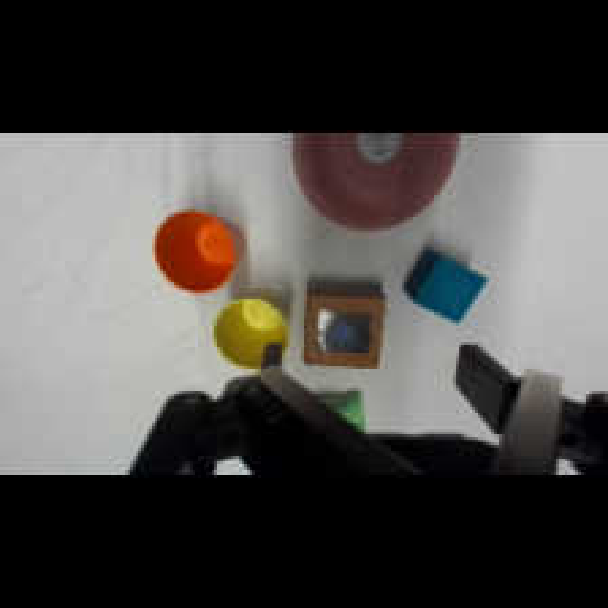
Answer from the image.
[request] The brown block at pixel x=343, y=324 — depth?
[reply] 14.5 in
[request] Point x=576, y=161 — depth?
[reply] 13.7 in
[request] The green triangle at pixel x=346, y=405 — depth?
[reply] 16.6 in
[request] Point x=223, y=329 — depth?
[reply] 14.1 in
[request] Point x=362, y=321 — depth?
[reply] 14.5 in
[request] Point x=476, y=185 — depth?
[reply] 14.2 in
